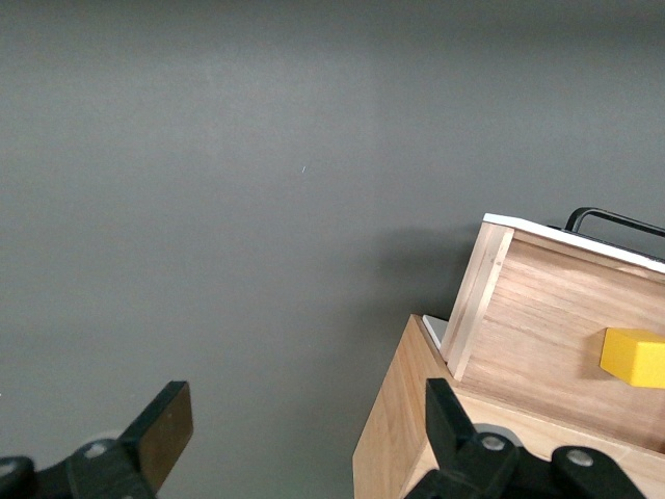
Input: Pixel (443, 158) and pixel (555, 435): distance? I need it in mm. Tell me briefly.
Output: Approximately 346 mm.
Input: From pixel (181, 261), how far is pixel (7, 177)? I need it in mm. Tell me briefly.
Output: roughly 260 mm
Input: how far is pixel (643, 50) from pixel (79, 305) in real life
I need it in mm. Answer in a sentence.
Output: That's roughly 840 mm.
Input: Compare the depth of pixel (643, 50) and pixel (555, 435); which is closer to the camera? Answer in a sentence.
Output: Pixel (555, 435) is nearer.
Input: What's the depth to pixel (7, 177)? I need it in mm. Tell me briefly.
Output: Depth: 550 mm.
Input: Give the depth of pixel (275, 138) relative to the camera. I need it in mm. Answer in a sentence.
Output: It's roughly 535 mm from the lens.
